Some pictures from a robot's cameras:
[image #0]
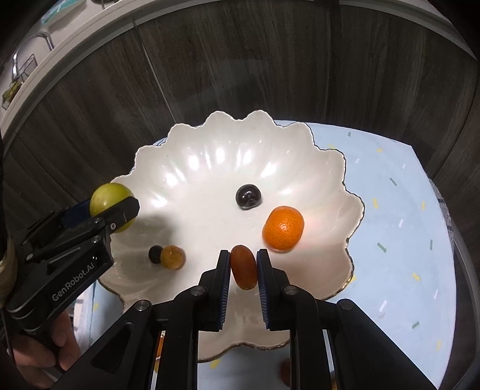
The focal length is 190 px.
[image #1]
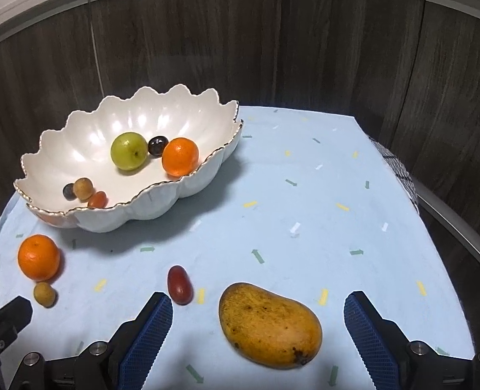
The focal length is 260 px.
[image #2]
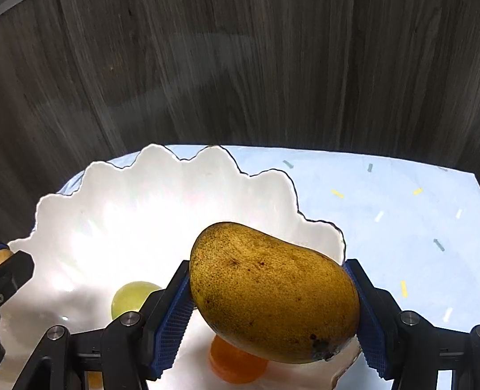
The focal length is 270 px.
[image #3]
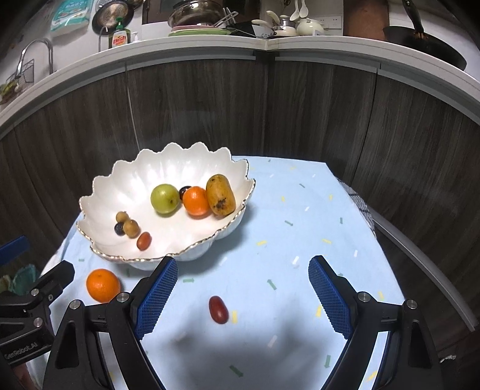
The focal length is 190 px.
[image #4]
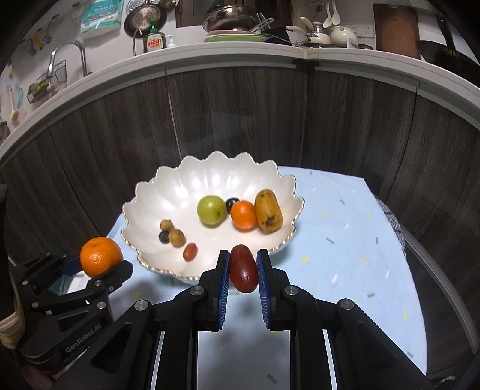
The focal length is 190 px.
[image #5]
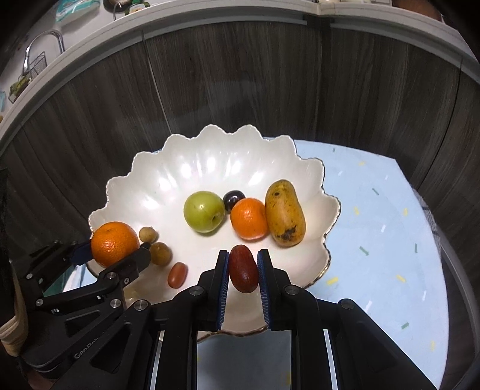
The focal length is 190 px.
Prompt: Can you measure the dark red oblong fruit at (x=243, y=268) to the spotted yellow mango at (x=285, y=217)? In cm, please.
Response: 7.8 centimetres

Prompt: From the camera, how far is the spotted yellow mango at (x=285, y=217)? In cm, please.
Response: 17.0 centimetres

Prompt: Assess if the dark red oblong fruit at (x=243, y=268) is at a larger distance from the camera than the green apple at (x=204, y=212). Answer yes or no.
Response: no

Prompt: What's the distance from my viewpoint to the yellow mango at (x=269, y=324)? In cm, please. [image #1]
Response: 14.0 centimetres

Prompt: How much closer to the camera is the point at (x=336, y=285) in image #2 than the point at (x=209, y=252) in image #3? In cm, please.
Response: 16.2 centimetres

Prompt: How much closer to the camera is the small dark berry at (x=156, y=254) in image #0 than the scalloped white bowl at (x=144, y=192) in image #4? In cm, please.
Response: 11.4 centimetres

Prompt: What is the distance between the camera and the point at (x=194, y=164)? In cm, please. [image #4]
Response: 37.5 centimetres

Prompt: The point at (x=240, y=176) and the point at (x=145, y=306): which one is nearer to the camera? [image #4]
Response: the point at (x=145, y=306)

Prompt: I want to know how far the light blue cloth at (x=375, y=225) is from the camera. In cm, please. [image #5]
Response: 20.7 centimetres

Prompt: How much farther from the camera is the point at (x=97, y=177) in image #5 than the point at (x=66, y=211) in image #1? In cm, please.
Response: 14.1 centimetres

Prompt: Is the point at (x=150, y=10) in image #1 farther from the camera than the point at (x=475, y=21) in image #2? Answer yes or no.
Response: yes

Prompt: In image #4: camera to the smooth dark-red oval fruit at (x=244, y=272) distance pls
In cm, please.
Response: 10.4 centimetres

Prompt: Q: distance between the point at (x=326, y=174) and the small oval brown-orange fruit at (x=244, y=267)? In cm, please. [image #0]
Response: 13.4 centimetres

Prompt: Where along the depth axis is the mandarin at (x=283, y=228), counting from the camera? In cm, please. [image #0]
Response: 16.3 centimetres

